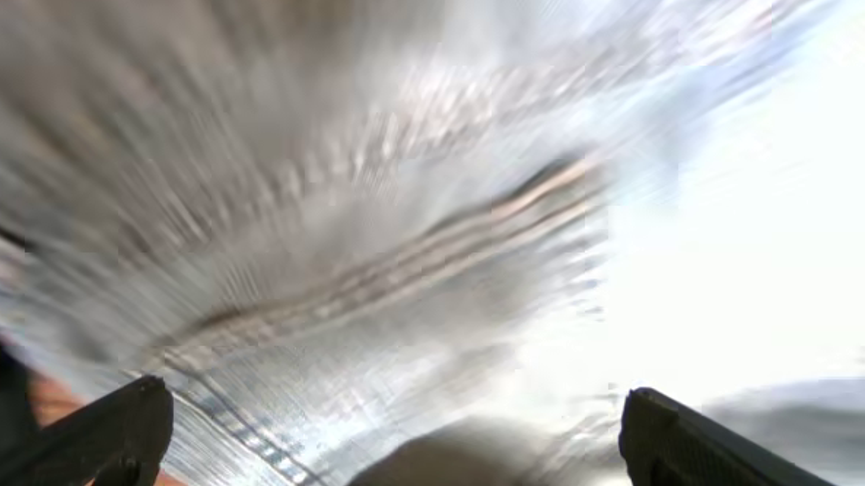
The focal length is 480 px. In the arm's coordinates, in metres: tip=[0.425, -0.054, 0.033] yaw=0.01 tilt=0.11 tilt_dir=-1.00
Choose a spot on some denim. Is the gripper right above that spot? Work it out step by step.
Denim: pixel (326, 193)
Where the gripper would land: (388, 280)
Offset right in the picture ≈ -0.015 m
Offset up in the picture ≈ 0.027 m
Picture right, in the arm's axes = (cos(yaw), sin(yaw)) = (cos(0.01), sin(0.01)) = (1.000, 0.010)
Picture up, in the arm's axes = (-sin(yaw), cos(yaw)) = (-0.010, 1.000)
Move = offset right · picture right + offset up · picture up = -0.015 · (1.000, 0.010) + 0.027 · (-0.010, 1.000) = (-0.015, 0.027) m
Target = tip + move = (0.425, -0.054) + (-0.015, 0.027) = (0.410, -0.027) m
Length of the move = √((-0.015)² + 0.027²) = 0.031 m
Lined up (within 0.02 m)? 0.031 ≥ 0.02, so no
